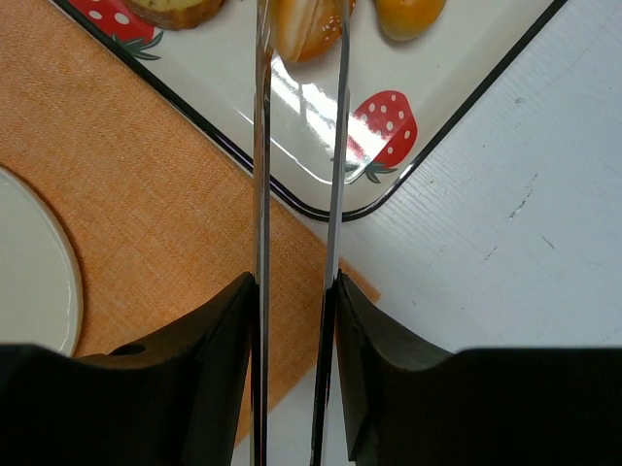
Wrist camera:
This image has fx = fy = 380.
Lining my fingers up with the bread at 307,23 takes a sideways move of 3 mm to the right.
From the hand's current position, the plate at 40,272 is to the left.
The distance separating the orange placemat at 152,204 from the fingertips is 156 mm.
Measured along the approach axis, the fingertips are short of the bread at 307,23 by 140 mm.
Along the gripper's pointing direction, the plate at 40,272 lies ahead of the fingertips by 69 mm.
